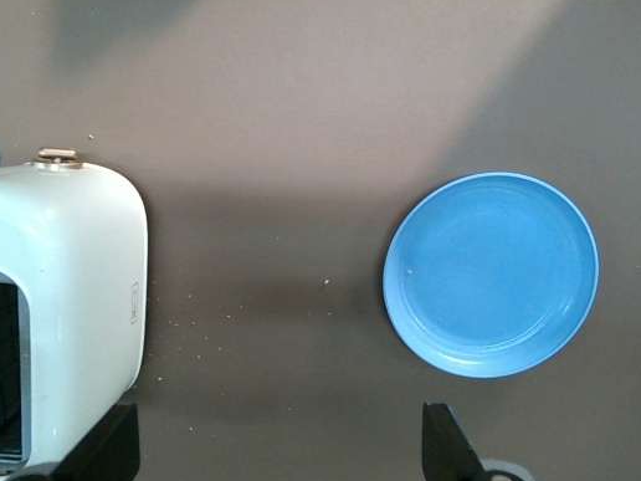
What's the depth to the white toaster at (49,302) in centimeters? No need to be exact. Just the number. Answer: 30
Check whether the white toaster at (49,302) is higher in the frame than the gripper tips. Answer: yes
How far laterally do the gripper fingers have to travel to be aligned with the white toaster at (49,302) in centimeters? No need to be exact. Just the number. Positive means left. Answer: +16
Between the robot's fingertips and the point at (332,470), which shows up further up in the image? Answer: the robot's fingertips
